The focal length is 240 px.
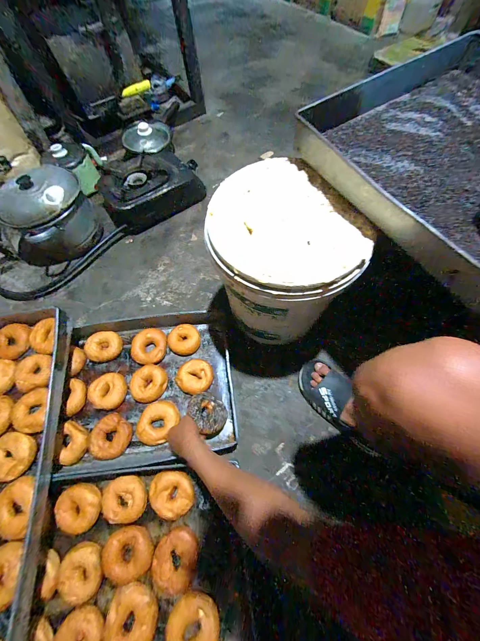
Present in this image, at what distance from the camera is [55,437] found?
1.934 feet

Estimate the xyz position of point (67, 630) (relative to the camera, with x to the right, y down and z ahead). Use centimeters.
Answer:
(-35.4, 63.2, 49.3)

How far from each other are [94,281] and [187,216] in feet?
1.347

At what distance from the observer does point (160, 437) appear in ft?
1.981

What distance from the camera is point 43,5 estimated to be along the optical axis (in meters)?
0.843

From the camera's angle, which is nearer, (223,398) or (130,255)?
(223,398)

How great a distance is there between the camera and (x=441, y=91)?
1.635 ft

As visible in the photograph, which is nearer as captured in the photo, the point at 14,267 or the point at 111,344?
the point at 111,344

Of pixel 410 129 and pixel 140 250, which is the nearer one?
pixel 410 129

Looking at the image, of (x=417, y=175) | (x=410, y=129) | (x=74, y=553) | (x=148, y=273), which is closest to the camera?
(x=417, y=175)

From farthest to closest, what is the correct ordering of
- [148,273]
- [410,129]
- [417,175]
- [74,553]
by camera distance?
[148,273], [74,553], [410,129], [417,175]

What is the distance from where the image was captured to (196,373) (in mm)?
666

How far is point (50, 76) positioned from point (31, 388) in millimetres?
1250

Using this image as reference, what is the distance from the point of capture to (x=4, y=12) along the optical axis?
2.696ft

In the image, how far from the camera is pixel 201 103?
1275 mm

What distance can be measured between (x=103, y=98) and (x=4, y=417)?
131.0 centimetres

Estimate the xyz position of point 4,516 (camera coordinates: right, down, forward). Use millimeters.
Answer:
(-474, 393, 484)

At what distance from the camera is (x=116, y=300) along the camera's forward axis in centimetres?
77.0

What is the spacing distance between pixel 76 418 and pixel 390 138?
3.148 ft

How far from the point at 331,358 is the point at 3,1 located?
157.8cm

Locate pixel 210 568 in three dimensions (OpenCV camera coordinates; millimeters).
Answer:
(-64, 535, 520)

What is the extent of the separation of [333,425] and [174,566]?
18.32 inches

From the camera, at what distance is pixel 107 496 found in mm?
558
